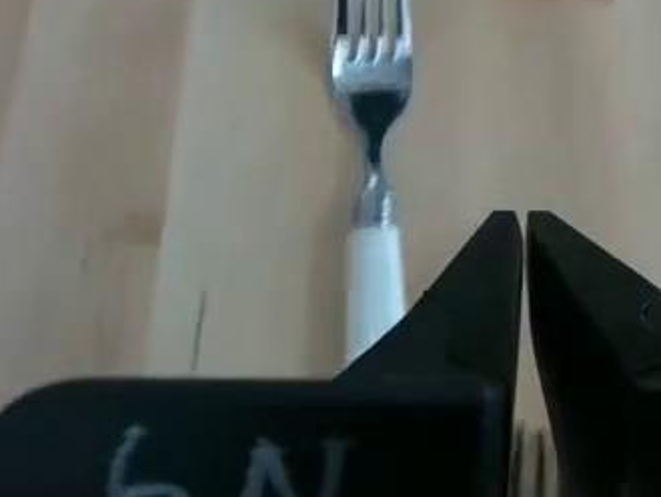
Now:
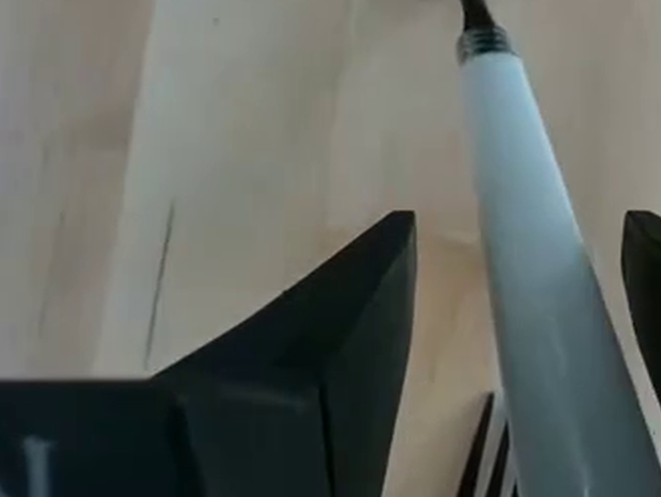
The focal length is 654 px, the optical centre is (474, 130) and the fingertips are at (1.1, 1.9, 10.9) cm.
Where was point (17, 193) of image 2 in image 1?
[60, 291]
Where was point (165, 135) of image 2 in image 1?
[193, 226]
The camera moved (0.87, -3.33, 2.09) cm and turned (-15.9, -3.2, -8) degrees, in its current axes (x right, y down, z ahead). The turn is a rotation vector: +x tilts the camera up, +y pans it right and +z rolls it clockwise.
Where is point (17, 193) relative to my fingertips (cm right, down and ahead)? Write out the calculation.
Same point in image 1: (60, 291)
Lens distortion: small
Without the rotation = (60, 291) rotated by (15.9, 3.2, 8) degrees = (111, 51)
Parallax in y = 51 - 193 = -142 px
Pixels from centre = 51 - 130 = -79 px
Depth = (focal length * move down - pixels from centre * move ahead) / parallax = (654 * (-3.33) - (-79) * 2.09) / (-142) = (-2177.82 - (-165.11)) / (-142) = -2012.71 / (-142) = 14.2 cm
Right of the camera ≈ -10.1 cm
Down from the camera ≈ 1.4 cm
Offset = (right, down, depth) - fingertips = (-10.1, 1.4, 14.2) - (1.1, 1.9, 10.9) = (-11.2, -0.5, 3.3) cm
Between the fingers? no
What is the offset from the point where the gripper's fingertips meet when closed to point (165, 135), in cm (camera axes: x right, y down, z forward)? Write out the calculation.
Same point in image 1: (193, 226)
Lens distortion: small
Without the rotation = (193, 226) rotated by (15.9, 3.2, 8) degrees = (236, 7)
Parallax in y = 7 - 135 = -128 px
Pixels from centre = 7 - 130 = -123 px
Depth = (focal length * move down - pixels from centre * move ahead) / parallax = (654 * (-3.33) - (-123) * 2.09) / (-128) = (-2177.82 - (-257.07)) / (-128) = -1920.75 / (-128) = 15.0 cm
Right of the camera = (x - centre x) * depth / focal length = (165 - 474) * 15.0 / 654 = -7.1 cm
Down from the camera = (y - centre y) * depth / focal length = (135 - 130) * 15.0 / 654 = 0.1 cm
Offset = (right, down, depth) - fingertips = (-7.1, 0.1, 15.0) - (1.1, 1.9, 10.9) = (-8.2, -1.8, 4.1) cm
Between the fingers? no
